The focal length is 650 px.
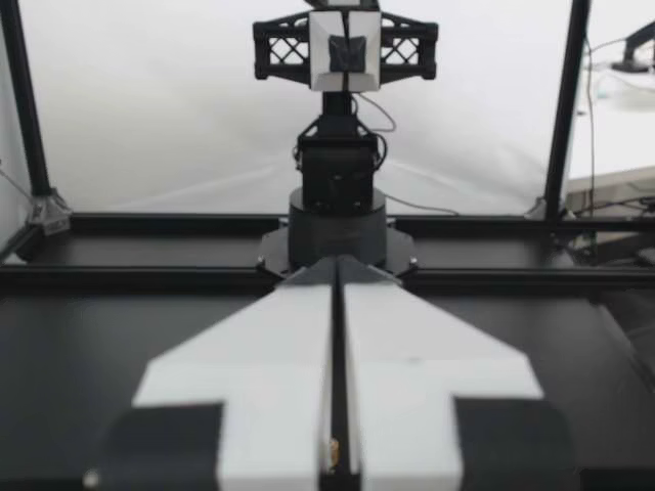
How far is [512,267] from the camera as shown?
31.16 inches

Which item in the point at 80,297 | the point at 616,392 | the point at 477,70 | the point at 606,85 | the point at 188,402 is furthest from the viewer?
the point at 606,85

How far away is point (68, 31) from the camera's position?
863 millimetres

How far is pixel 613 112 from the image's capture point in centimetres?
142.9

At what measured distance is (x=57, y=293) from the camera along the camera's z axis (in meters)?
0.767

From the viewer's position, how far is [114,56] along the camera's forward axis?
0.879 m

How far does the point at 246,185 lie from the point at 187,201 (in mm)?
91

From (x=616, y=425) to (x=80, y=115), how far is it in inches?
30.53

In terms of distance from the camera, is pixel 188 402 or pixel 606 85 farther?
pixel 606 85

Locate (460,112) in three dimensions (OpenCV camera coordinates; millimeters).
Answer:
(158, -184, 922)

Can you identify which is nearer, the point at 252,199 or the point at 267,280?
the point at 267,280

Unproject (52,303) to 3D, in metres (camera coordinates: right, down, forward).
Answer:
(-0.338, 0.071, 0.748)

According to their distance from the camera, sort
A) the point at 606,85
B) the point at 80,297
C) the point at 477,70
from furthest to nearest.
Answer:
the point at 606,85 → the point at 477,70 → the point at 80,297

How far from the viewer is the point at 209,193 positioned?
970mm

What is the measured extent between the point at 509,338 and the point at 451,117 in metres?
0.367

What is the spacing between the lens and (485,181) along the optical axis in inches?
38.03

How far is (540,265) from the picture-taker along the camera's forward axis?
2.731 ft

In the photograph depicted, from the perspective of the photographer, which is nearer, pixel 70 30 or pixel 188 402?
pixel 188 402

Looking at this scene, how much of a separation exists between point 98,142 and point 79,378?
41.9cm

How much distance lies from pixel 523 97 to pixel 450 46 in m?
0.127

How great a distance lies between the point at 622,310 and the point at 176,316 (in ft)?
1.635

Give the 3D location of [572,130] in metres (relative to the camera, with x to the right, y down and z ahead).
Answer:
(0.315, -0.157, 0.914)

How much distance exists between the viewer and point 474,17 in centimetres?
86.5
